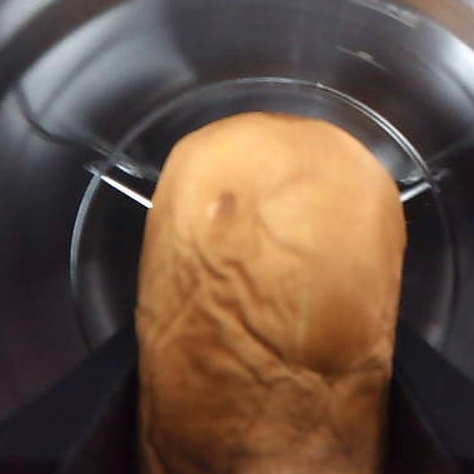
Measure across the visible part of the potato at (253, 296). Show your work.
Real size ~ 4.3 cm
Endpoints: (138, 296), (400, 296)
Size in the image = 400 - 138 = 262 px
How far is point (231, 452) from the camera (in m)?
0.08
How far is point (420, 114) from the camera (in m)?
0.16
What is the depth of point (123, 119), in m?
0.15
